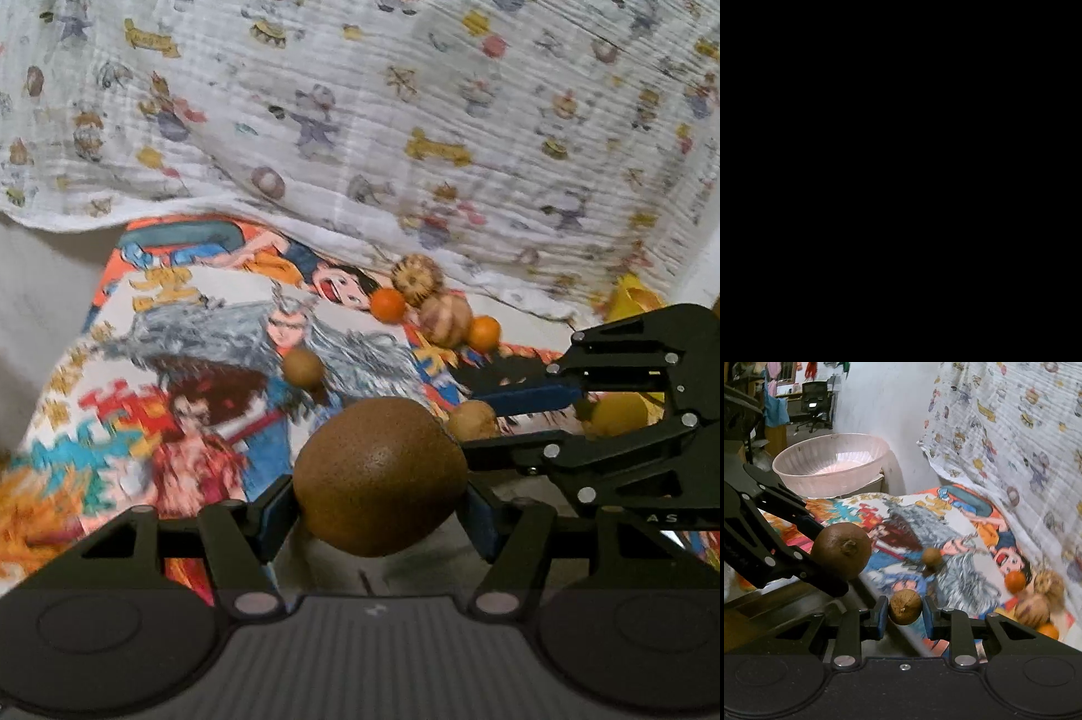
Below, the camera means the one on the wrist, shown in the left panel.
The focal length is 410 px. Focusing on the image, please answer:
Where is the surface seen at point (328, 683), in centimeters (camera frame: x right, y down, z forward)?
(-0.4, 3.9, 3.8)

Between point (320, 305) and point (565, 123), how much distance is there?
1.092 feet

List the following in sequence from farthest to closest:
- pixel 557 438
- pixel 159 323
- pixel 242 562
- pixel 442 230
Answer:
pixel 442 230, pixel 159 323, pixel 557 438, pixel 242 562

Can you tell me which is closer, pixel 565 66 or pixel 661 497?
pixel 661 497

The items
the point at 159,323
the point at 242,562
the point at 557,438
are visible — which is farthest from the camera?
the point at 159,323

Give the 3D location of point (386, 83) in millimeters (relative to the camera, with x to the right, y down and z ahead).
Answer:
(22, -259, 319)

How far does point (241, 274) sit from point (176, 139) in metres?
0.173

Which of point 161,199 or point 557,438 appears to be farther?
point 161,199

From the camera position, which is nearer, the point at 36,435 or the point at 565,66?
the point at 36,435

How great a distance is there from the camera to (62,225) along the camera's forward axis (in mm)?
349

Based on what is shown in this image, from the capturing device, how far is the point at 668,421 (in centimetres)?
13.3

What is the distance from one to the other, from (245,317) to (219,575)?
0.842 ft

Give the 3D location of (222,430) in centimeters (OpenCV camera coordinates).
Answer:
(-7.7, 3.9, 21.8)

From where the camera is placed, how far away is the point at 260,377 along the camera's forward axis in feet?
0.863

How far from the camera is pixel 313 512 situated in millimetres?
131

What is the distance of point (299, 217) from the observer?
403 millimetres

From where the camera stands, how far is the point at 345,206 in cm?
39.9

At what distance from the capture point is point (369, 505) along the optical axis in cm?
12.4

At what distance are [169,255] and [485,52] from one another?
1.166 ft

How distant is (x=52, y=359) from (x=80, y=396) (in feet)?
1.484

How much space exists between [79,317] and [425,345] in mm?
462

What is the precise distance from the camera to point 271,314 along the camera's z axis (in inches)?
12.40

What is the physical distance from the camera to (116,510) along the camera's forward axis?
0.159m
